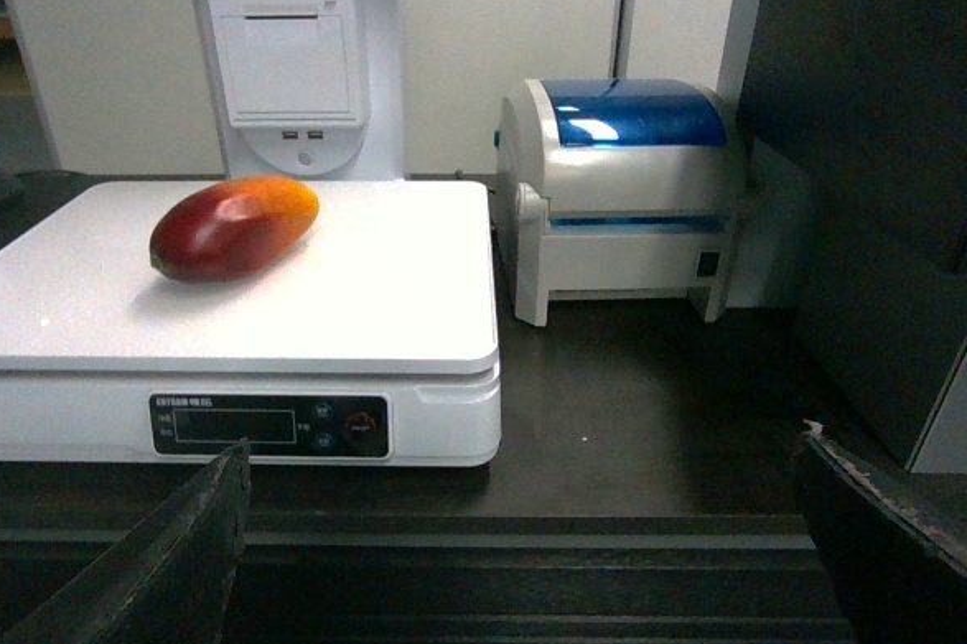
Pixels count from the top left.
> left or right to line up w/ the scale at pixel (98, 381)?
Left, judging by the image.
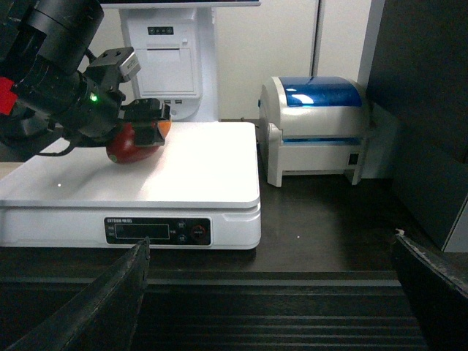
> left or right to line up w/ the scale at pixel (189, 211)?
Left, judging by the image.
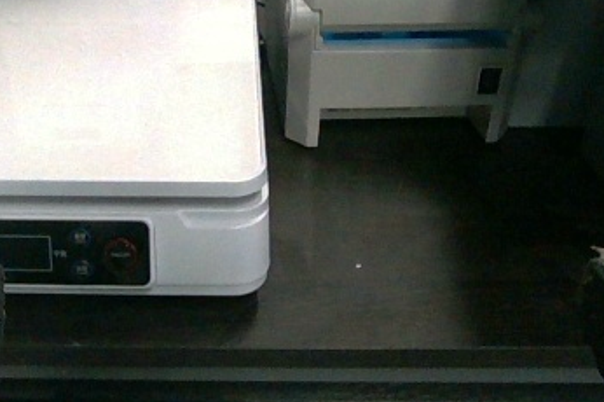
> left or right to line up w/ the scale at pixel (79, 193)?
Left, judging by the image.
